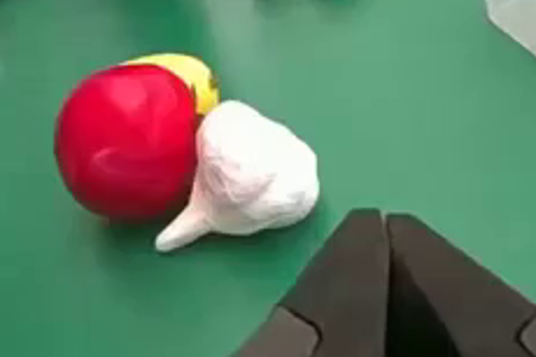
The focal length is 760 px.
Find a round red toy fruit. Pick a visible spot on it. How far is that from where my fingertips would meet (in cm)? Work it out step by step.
Where the fingertips would meet: at (392, 243), depth ≈ 10.9 cm
Round red toy fruit: at (124, 122), depth ≈ 31.1 cm
Forward = object depth - fingertip depth = 31.1 - 10.9 = 20.2 cm
Right of the fingertips ≈ -9.0 cm
Down from the fingertips ≈ -1.5 cm
Total distance = √(forward² + right² + down²) = √(20.2² + (-9.0)² + (-1.5)²) = 22.2 cm
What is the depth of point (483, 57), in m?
0.413
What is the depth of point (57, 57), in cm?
53.0
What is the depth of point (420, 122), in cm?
36.9
